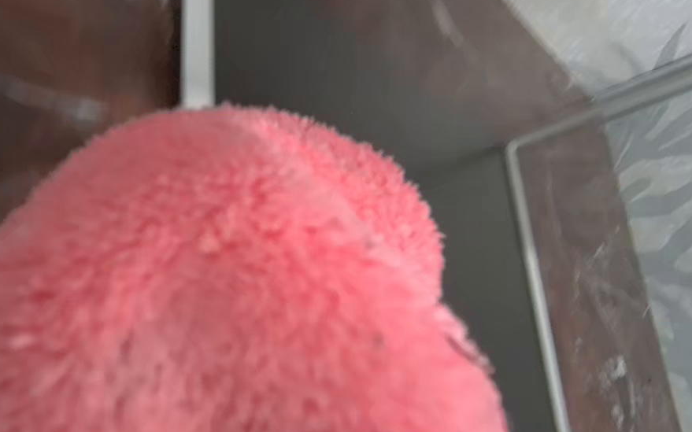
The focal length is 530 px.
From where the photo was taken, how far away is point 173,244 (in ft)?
0.191

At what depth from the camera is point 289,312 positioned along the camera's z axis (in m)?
0.057

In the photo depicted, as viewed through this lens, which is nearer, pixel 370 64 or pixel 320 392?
pixel 320 392

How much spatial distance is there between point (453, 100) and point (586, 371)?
24.0 cm

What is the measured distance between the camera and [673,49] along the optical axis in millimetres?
750

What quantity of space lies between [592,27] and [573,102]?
0.085m

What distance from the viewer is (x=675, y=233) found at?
0.779 metres

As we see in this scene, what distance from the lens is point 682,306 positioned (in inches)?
29.77

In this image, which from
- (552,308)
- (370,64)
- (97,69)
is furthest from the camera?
(552,308)

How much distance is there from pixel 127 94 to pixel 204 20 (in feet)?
0.146

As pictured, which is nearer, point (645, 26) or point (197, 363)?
point (197, 363)

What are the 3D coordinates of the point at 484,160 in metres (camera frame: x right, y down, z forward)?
(0.095, -0.036, 0.408)

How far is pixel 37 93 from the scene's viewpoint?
0.476 ft

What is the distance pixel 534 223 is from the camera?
18.25 inches

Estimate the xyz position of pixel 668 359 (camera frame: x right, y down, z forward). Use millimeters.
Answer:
(401, 173, 751)

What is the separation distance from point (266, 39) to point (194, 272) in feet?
0.654

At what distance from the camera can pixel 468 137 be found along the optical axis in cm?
39.8

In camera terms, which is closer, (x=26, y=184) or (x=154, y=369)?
(x=154, y=369)

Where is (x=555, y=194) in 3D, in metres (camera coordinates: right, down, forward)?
(0.185, -0.017, 0.527)

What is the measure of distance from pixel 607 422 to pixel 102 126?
464 mm

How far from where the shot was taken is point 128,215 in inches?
2.32

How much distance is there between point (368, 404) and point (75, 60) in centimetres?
15.1

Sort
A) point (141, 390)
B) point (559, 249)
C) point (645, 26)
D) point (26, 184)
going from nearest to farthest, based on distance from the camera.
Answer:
point (141, 390) < point (26, 184) < point (559, 249) < point (645, 26)
